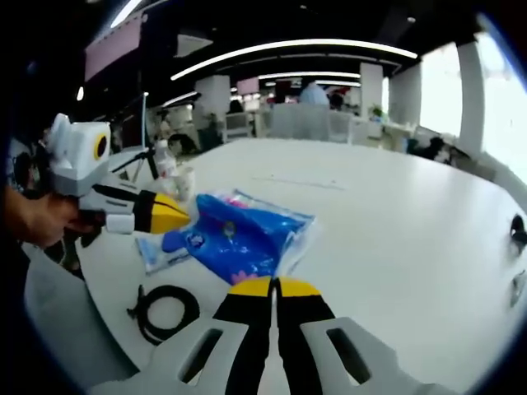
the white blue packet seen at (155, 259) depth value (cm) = 26.6
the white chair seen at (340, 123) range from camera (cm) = 189.2
